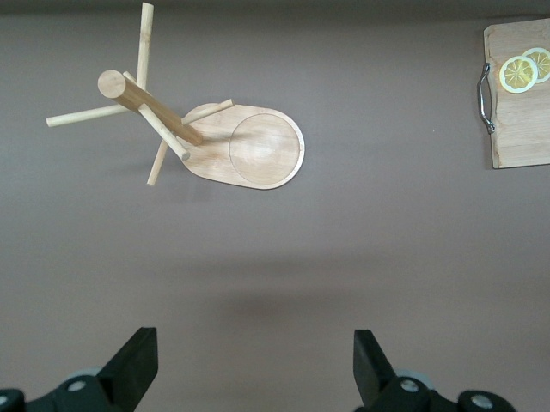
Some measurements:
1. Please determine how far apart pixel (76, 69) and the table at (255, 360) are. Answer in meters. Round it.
0.59 m
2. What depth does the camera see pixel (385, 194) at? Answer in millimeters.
569 mm
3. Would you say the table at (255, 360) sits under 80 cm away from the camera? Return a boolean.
true
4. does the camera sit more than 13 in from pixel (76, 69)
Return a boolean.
true
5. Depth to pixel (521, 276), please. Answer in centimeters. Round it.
57 cm
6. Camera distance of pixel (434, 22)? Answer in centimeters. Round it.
55 cm
